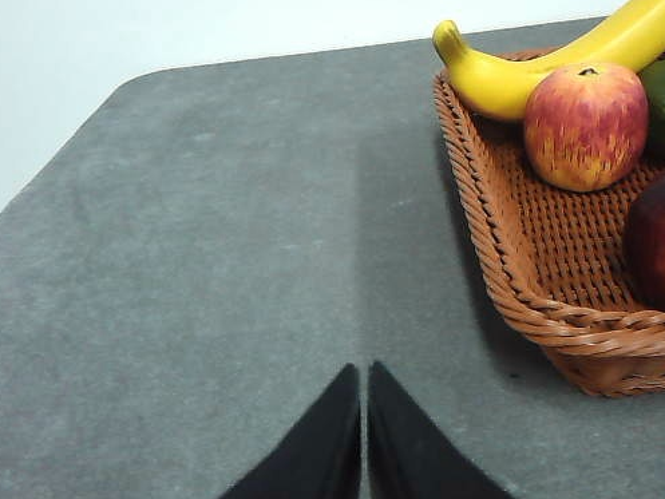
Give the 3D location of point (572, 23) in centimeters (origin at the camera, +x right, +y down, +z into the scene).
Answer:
(26.6, -25.2, 66.1)

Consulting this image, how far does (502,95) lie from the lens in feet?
1.24

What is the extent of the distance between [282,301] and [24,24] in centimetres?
55.1

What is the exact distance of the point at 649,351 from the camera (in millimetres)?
198

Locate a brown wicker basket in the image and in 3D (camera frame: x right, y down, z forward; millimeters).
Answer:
(555, 315), at (76, 22, 203)

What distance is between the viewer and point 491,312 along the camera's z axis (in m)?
0.30

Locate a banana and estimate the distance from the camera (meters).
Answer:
(582, 40), 0.387 meters

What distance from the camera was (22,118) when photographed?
751 mm

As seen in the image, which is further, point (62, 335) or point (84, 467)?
point (62, 335)

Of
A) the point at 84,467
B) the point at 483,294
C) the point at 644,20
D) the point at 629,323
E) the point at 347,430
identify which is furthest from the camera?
the point at 644,20

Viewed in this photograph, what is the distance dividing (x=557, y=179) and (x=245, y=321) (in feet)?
0.65

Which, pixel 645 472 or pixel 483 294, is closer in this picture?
pixel 645 472

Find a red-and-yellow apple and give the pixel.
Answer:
(585, 125)

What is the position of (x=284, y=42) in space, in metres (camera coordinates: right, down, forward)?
(-0.055, -0.236, 0.691)

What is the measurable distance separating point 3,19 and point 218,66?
236mm

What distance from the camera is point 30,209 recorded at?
0.47 meters

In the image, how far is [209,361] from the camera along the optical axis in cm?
30.5

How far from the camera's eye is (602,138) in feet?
1.07

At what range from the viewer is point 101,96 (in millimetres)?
734

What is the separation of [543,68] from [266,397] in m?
0.26
